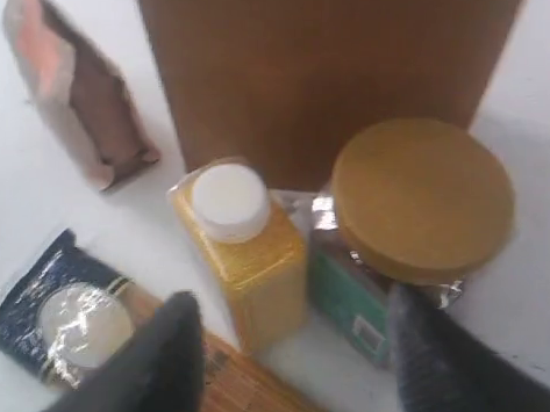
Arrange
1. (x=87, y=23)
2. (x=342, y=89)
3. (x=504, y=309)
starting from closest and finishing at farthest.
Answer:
1. (x=342, y=89)
2. (x=504, y=309)
3. (x=87, y=23)

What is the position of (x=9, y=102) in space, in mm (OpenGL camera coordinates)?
(-250, 98, -544)

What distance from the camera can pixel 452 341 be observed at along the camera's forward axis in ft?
0.304

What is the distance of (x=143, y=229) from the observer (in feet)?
1.544

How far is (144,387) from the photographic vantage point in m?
0.084

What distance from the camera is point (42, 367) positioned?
395 mm

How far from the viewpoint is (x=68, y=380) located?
0.392 meters

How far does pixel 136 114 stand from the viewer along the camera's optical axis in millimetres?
454

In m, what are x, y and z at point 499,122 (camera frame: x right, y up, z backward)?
(0.204, 0.076, -0.518)

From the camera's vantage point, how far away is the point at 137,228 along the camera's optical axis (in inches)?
18.53

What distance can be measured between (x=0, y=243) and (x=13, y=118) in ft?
0.428

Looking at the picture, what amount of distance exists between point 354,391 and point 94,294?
19.5cm

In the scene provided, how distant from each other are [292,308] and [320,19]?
0.181m

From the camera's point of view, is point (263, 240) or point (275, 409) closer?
point (263, 240)

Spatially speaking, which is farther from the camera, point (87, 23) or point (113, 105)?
point (87, 23)

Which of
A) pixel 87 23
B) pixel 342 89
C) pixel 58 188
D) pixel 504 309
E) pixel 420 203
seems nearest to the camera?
pixel 420 203

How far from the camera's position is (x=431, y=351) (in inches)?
3.56

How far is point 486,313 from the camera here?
1.399 ft

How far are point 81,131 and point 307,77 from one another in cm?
17.6

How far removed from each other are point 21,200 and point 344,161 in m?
0.309

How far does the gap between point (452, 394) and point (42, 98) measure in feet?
1.319

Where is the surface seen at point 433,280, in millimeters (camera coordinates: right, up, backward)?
(78, -37, -284)

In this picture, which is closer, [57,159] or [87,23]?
[57,159]
